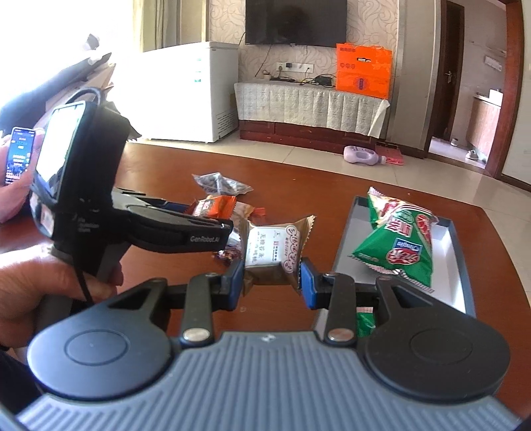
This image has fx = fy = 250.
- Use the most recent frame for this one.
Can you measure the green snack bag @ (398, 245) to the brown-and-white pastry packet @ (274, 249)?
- ~0.185 m
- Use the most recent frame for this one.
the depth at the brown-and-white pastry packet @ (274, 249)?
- ~0.124 m
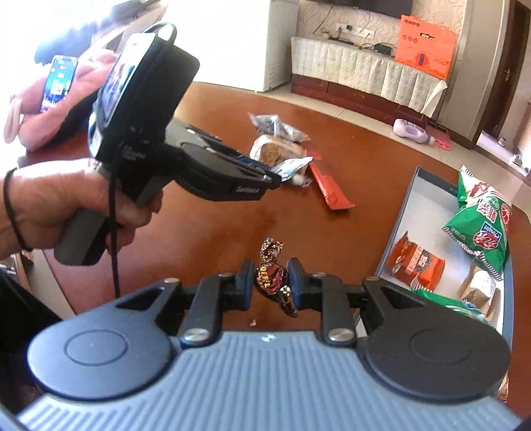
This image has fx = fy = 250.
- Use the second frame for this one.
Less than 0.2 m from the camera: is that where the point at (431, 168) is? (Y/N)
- N
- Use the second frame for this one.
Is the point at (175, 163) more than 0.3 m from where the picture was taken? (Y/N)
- N
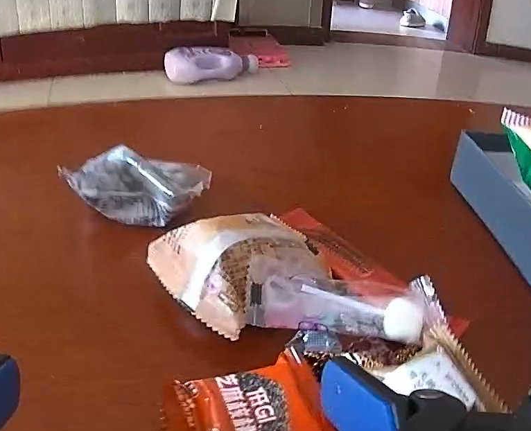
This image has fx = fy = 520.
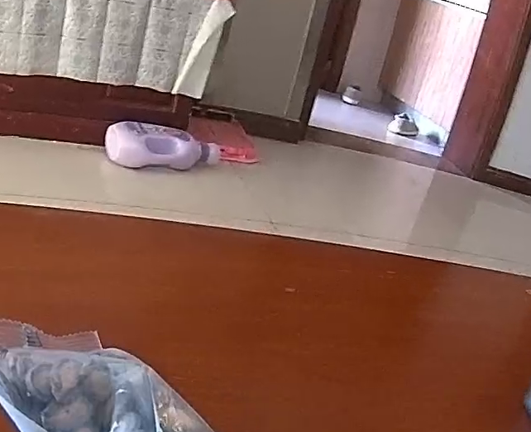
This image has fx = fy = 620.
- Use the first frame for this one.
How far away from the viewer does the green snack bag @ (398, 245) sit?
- ~0.243 m
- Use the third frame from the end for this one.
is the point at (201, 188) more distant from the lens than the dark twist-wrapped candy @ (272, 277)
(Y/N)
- Y
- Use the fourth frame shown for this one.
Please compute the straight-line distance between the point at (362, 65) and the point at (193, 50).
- ~2.273 m
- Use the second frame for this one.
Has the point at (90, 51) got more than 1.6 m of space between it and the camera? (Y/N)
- N
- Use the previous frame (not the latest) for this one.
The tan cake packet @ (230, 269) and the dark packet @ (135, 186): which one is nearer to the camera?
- the tan cake packet
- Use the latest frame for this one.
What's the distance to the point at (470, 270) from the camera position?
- ~0.489 m
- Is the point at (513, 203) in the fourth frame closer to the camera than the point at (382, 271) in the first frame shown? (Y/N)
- N
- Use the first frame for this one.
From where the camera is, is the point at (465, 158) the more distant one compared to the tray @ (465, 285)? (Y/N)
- Y
